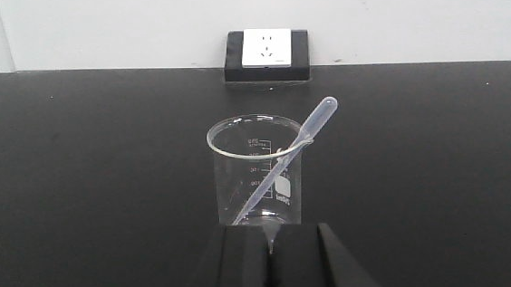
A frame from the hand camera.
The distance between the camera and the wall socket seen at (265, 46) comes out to 790 mm.
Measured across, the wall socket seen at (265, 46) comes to 85 mm.
